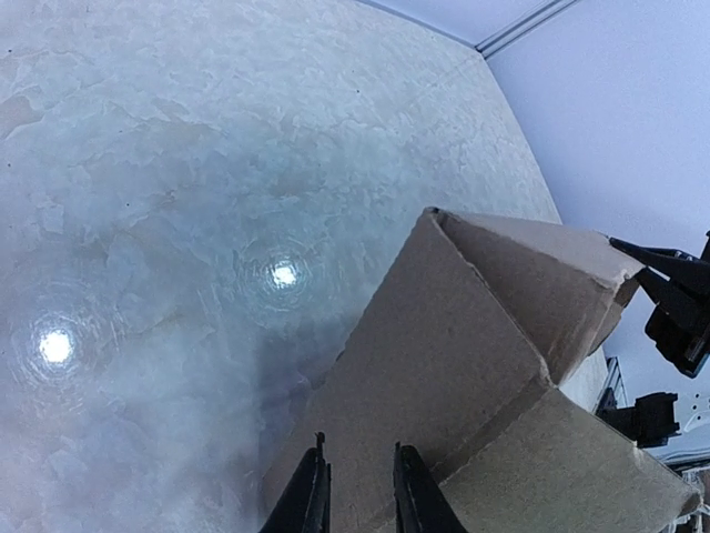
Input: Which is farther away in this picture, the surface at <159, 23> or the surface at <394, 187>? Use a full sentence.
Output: In terms of distance to the camera, between the surface at <159, 23> and the surface at <394, 187> the larger belongs to the surface at <394, 187>.
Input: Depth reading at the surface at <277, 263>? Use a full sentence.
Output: The surface at <277, 263> lies at roughly 26.1 cm from the camera.
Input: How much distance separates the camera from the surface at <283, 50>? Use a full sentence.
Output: From where the picture was taken, the surface at <283, 50> is about 32.6 cm away.
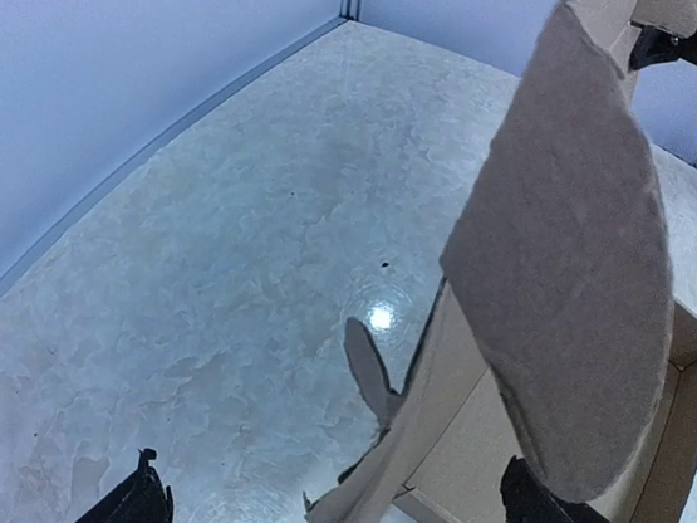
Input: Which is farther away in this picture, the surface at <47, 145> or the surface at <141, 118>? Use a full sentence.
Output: In terms of distance to the camera, between the surface at <47, 145> and the surface at <141, 118> the larger belongs to the surface at <141, 118>.
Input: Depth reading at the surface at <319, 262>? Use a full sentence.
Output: The surface at <319, 262> lies at roughly 39.0 cm from the camera.
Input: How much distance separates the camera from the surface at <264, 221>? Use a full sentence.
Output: From where the picture was taken, the surface at <264, 221> is about 41.2 cm away.
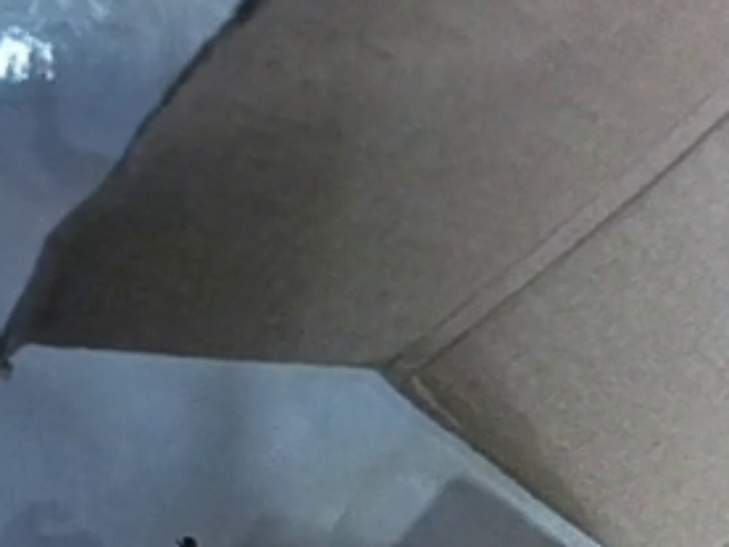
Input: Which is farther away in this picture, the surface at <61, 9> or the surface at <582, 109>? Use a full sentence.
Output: In terms of distance to the camera, between the surface at <61, 9> and the surface at <582, 109> the larger belongs to the surface at <582, 109>.
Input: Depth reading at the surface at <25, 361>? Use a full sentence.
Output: The surface at <25, 361> lies at roughly 10.5 cm from the camera.
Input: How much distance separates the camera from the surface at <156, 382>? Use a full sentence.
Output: From where the picture was taken, the surface at <156, 382> is about 11.1 cm away.
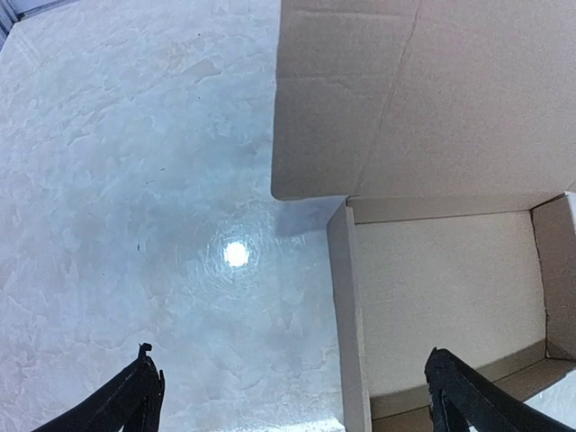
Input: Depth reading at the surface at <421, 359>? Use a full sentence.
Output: The surface at <421, 359> lies at roughly 25.1 cm from the camera.
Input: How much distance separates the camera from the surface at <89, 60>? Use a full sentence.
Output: From where the picture was taken, the surface at <89, 60> is about 29.5 cm away.
